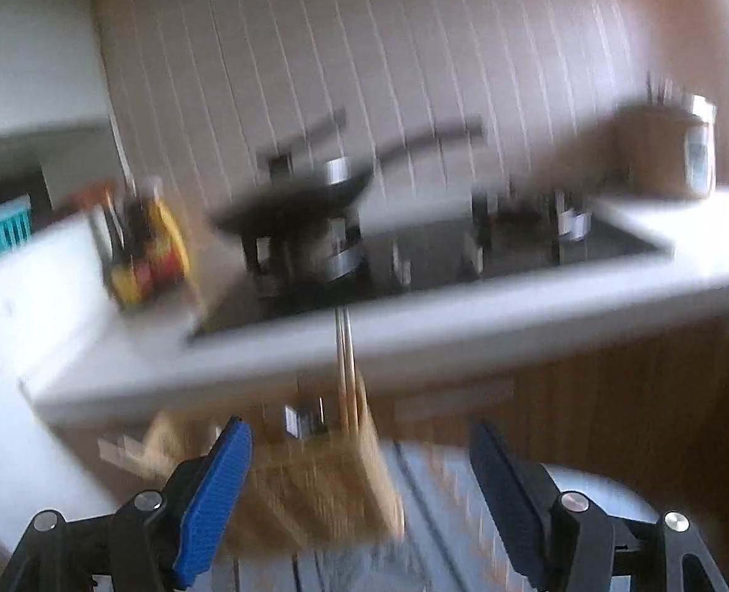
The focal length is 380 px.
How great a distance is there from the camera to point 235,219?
1.787ft

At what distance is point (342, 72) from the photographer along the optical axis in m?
0.788

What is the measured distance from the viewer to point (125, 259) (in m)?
0.730

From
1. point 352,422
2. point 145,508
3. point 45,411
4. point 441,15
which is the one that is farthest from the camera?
point 441,15

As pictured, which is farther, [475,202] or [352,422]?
[475,202]

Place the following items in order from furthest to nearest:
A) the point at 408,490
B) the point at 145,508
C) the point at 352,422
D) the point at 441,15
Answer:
the point at 441,15, the point at 408,490, the point at 352,422, the point at 145,508

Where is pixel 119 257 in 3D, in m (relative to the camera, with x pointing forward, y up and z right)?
(0.730, 0.098, -0.546)

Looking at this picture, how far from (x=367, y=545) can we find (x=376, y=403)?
16.7 cm

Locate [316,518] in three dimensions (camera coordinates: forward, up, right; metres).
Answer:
(0.263, -0.174, -0.038)

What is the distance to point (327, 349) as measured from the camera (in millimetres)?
407

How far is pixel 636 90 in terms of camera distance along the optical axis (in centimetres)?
73.0

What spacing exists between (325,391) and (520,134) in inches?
32.53

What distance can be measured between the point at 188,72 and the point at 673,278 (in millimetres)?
1074

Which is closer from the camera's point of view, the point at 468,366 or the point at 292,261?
the point at 468,366

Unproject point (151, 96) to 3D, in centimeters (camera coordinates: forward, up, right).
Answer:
(79.9, 54.4, -55.6)

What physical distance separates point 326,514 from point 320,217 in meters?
0.428

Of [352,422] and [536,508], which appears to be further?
[352,422]

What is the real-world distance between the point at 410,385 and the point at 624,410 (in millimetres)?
330

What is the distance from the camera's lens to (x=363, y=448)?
0.771ft

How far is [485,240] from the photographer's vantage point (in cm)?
60.1

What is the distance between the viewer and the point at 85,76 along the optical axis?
67.9 centimetres

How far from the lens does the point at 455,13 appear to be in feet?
2.330

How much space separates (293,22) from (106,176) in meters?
0.642
